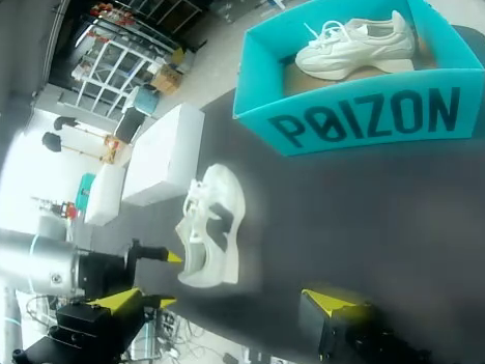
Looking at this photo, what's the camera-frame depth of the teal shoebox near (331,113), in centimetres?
Approximately 26.6 centimetres.
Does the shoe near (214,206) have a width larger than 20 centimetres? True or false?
False.
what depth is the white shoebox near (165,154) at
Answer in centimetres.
Approximately 62.4 centimetres.
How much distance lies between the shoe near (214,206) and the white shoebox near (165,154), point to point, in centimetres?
Approximately 27.4 centimetres.
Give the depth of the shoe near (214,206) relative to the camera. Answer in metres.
Approximately 0.467 metres.
